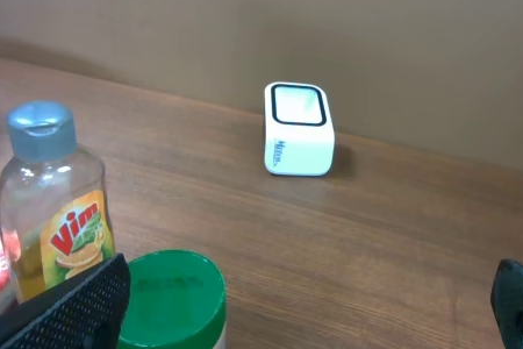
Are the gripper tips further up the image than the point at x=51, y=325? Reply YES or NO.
YES
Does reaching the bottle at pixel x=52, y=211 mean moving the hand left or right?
left
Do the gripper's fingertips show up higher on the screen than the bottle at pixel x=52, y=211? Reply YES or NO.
NO
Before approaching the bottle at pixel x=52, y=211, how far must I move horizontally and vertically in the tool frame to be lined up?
14.9 cm to the left and 5.6 cm down
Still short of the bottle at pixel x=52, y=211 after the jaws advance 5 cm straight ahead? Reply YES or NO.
YES
